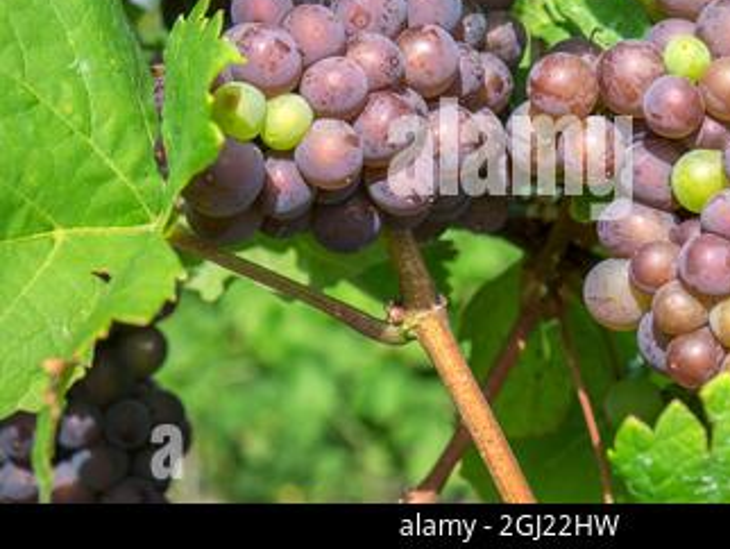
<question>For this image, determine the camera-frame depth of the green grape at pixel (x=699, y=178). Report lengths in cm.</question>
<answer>About 49.5 centimetres.</answer>
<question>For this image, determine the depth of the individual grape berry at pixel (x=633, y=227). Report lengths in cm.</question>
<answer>About 50.2 centimetres.</answer>
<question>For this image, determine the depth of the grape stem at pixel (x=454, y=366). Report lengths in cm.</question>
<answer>About 49.4 centimetres.</answer>
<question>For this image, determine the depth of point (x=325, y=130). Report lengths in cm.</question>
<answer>About 48.5 centimetres.</answer>
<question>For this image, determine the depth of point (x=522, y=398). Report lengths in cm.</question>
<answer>About 65.1 centimetres.</answer>
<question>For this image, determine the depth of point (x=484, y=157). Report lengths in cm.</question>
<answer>About 50.7 centimetres.</answer>
